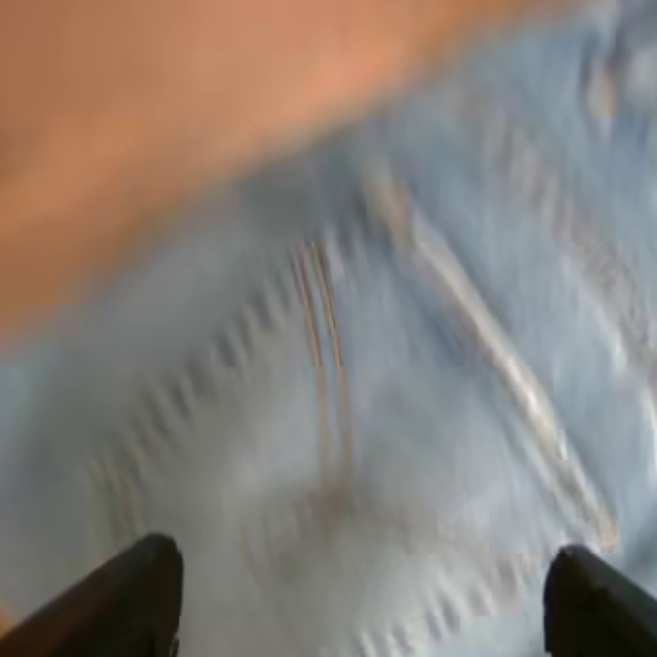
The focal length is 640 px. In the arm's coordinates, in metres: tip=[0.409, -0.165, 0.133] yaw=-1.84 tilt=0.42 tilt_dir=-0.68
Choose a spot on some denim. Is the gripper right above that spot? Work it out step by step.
Denim: at (490, 342)
Where the gripper would land: (298, 410)
Gap right in the image ≈ 0.074 m
Gap up in the image ≈ 0.025 m
Image right, in the arm's axes = (cos(yaw), sin(yaw)) = (cos(-1.84), sin(-1.84)) = (-0.266, -0.964)
Image up, in the arm's axes = (-sin(yaw), cos(yaw)) = (0.964, -0.266)
Move = gap right * image right + gap up * image up = 0.074 * (-0.266, -0.964) + 0.025 * (0.964, -0.266) = (0.004, -0.078) m
New position = tip + move = (0.409, -0.165) + (0.004, -0.078) = (0.413, -0.243) m
Length of the move = sqrt(0.004^2 + (-0.078)^2) = 0.078 m
Lined up (within 0.02 m)? 0.078 >= 0.02, so no
